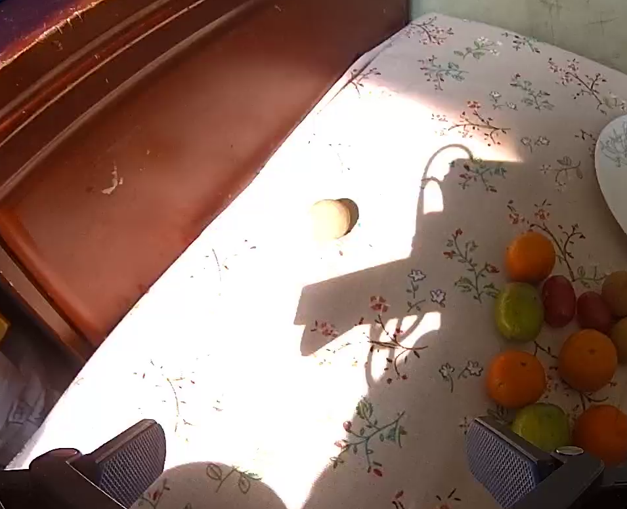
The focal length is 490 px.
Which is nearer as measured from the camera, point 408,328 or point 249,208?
point 408,328

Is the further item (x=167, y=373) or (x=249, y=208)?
(x=249, y=208)

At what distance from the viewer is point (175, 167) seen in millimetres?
284

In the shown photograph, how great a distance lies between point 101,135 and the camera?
0.227 meters

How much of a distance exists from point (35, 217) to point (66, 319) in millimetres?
75

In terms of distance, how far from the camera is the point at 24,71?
159 millimetres

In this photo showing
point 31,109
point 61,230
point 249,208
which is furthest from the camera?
point 249,208

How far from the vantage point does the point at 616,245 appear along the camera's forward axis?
0.287 metres

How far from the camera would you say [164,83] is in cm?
24.8

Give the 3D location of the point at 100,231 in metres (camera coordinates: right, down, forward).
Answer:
(-0.116, -0.015, 0.251)

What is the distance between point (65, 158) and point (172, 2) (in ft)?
0.299

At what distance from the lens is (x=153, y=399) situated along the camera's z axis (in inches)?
9.83

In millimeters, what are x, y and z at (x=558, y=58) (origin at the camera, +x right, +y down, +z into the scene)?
(234, -196, 407)

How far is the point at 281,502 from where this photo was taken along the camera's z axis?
210mm

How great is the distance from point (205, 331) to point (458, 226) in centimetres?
17.0

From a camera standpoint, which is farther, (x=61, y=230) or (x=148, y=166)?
(x=148, y=166)

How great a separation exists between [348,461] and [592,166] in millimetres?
279

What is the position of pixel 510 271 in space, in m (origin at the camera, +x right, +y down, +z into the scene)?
(0.114, 0.008, 0.269)

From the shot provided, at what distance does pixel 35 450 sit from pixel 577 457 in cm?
26.9

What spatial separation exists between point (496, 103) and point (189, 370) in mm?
314

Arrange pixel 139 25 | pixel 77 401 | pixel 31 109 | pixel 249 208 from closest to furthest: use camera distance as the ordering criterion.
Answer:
pixel 31 109
pixel 139 25
pixel 77 401
pixel 249 208

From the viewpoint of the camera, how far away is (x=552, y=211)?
0.305 metres

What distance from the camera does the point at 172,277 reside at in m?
0.299
